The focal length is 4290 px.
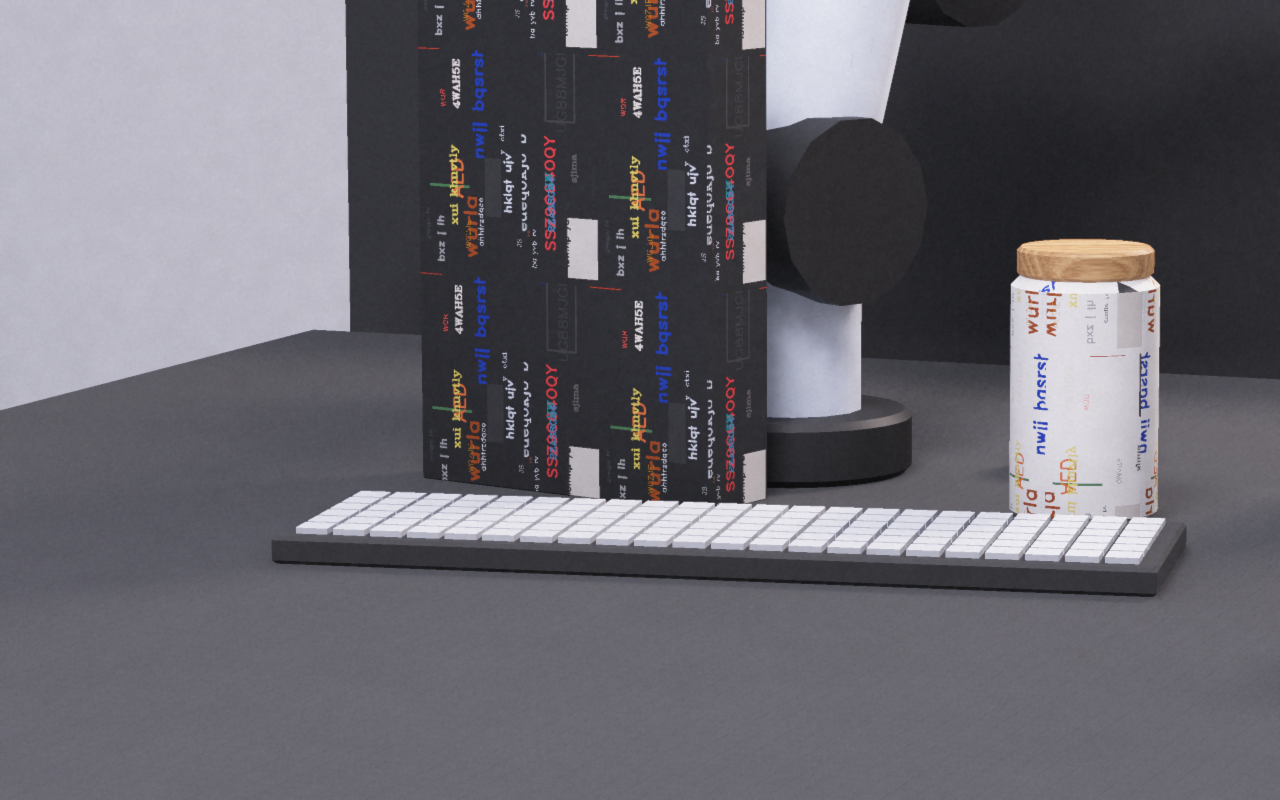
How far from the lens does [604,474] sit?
7.499ft

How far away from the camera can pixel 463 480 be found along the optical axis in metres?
2.35

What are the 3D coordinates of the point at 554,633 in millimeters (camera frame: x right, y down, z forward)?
(-39, 105, 1935)

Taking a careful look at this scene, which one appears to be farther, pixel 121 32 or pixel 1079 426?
pixel 121 32

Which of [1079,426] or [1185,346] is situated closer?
[1079,426]

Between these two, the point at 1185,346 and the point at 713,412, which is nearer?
the point at 713,412

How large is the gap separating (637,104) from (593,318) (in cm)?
11.9

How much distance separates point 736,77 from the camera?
87.96 inches

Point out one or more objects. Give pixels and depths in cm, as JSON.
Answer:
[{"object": "jar", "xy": [1084, 379], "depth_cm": 217.2}]

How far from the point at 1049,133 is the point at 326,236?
3204mm

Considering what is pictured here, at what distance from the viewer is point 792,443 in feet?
7.60

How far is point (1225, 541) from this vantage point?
2.16 m

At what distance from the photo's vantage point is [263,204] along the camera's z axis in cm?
598.6

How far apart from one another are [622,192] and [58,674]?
523 millimetres

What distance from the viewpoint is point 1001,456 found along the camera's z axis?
7.967ft

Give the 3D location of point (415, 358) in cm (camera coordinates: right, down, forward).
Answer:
(-14.9, -2.8, 284.9)

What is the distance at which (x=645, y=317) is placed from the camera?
7.404 ft

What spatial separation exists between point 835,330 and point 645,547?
313 mm
